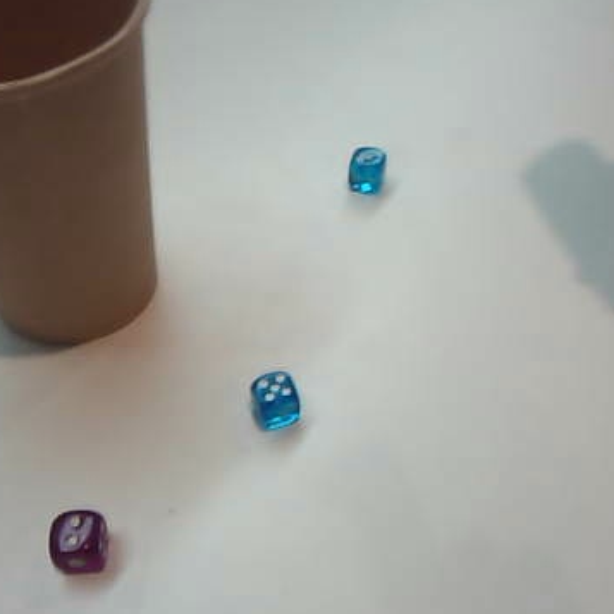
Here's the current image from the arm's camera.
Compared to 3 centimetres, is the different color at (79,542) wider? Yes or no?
no
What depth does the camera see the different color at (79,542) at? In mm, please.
189 millimetres
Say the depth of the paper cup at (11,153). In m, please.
0.175 metres
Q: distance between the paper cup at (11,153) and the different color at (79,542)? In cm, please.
9.2 centimetres
